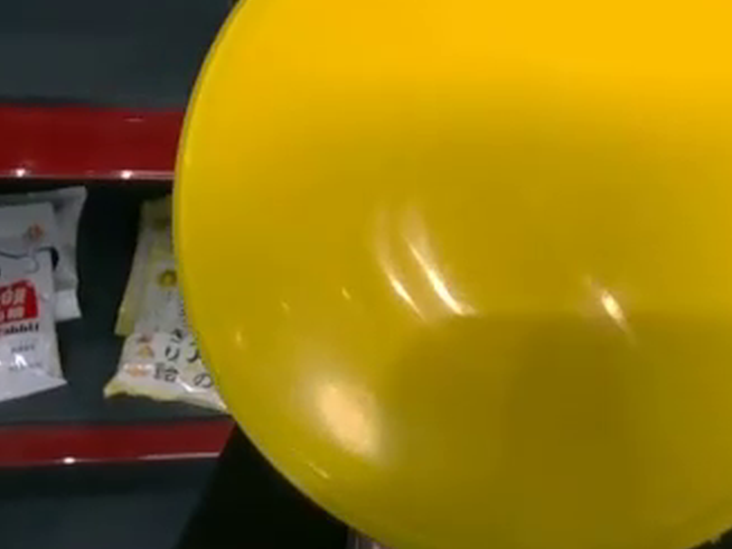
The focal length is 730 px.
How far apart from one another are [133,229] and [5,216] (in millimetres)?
131

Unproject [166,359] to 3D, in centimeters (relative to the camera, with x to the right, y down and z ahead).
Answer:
(-20.3, 8.9, 76.5)

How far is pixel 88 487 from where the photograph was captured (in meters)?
1.094

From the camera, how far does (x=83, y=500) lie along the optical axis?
1.086m

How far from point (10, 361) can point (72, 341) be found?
0.061 metres

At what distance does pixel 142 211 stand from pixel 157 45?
1.449 feet

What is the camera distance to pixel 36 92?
1.402 feet

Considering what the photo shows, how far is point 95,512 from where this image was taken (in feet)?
3.539

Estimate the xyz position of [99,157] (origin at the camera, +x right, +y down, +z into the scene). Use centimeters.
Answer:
(-15.2, -6.5, 43.2)

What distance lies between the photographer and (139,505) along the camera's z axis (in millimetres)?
1083

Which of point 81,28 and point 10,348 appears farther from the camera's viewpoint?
point 10,348

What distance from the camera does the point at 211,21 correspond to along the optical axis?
47.5cm

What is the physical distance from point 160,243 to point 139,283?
5.1 cm

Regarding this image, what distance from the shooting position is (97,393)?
30.24 inches

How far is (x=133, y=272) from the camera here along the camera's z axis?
826 millimetres

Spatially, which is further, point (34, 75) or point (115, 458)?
point (115, 458)

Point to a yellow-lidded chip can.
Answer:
(529, 202)

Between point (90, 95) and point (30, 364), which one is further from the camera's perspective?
point (30, 364)
